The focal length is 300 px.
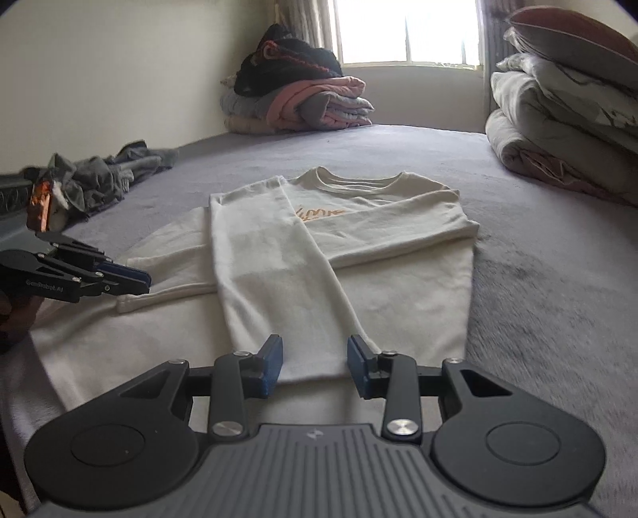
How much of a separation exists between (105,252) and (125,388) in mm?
353

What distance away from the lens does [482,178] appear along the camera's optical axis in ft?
1.56

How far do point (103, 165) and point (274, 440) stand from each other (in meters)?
0.76

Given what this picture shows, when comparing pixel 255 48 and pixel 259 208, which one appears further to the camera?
pixel 255 48

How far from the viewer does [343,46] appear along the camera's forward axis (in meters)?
2.27

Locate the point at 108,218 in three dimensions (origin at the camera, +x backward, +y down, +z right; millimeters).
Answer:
(-462, -99, -394)

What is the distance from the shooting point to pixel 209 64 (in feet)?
6.18

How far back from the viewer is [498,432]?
0.155ft

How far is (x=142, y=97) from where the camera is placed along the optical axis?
1541 mm

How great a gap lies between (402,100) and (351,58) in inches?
28.04

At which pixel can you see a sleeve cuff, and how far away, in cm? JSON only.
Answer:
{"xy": [126, 306], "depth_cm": 20.7}

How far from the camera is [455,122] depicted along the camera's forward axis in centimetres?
203.3

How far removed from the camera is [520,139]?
51.2 cm

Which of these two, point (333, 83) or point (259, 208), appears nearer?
point (259, 208)

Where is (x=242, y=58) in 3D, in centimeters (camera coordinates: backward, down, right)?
(-212.5, -191.6, -65.4)

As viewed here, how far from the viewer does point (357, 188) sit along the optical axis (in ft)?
1.43

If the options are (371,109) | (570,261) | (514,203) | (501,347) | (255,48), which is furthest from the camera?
(255,48)

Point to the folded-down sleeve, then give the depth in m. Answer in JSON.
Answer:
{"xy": [279, 287], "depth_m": 0.214}

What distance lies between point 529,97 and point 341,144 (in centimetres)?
56.6
